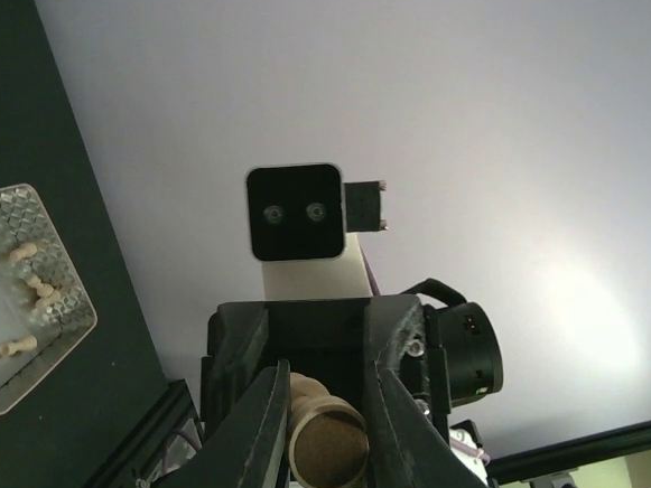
[request] How far does the point at column 593, row 347 sit from the point at column 15, row 261, in centimeters? Answer in JSON.
[reply] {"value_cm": 85.3}
[request] How far does the point at column 112, row 453 sit from the point at column 631, row 252, in centimeters? Answer in JSON.
[reply] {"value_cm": 82.6}
[request] How far does the point at column 213, row 174 sit from the point at column 96, row 152, in centimeters? Answer in JSON.
[reply] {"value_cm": 19.8}
[request] Tell me the distance from the viewpoint to the point at column 631, row 252. [centimeters] Answer in JSON.
[reply] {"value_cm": 72.0}
[request] How much distance separates the camera from the point at column 213, row 174, in centimeters? Answer in JSON.
[reply] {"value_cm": 72.2}
